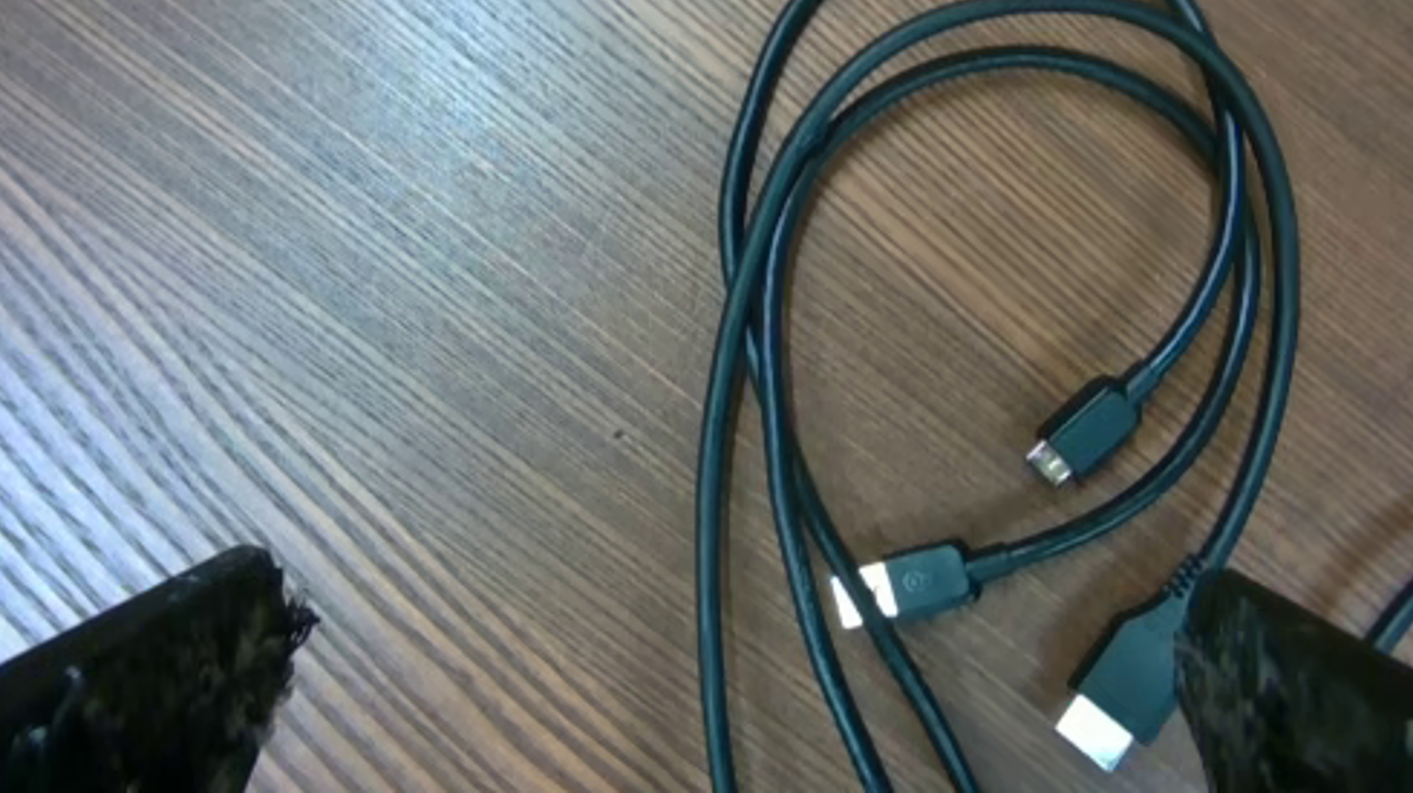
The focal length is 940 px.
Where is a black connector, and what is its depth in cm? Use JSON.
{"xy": [1094, 422], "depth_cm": 21.4}
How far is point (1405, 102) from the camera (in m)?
0.234
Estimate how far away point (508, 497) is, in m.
0.218
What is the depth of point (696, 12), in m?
0.229
